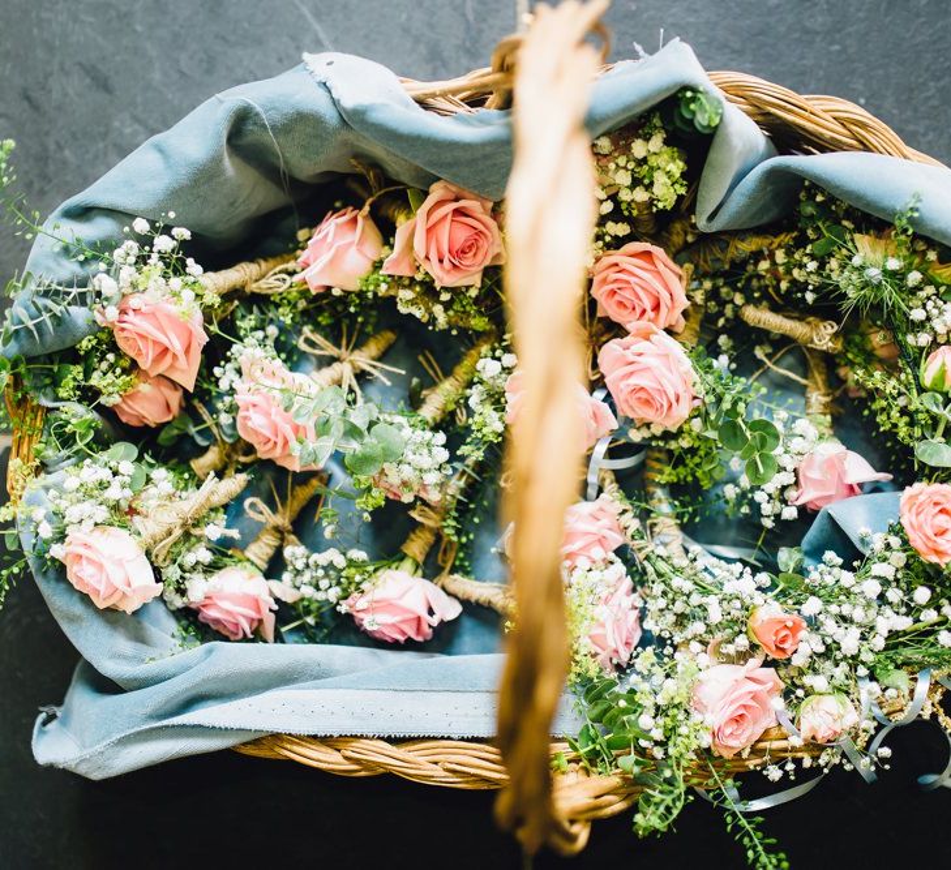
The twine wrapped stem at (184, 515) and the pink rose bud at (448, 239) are 178 millimeters apart.
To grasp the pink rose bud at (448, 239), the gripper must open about 47 millimeters.
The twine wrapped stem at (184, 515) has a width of 14 millimeters.
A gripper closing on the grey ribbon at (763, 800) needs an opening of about 5 millimeters.
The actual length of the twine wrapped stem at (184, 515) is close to 58 millimeters.
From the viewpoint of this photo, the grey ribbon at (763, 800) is 629 millimeters away.
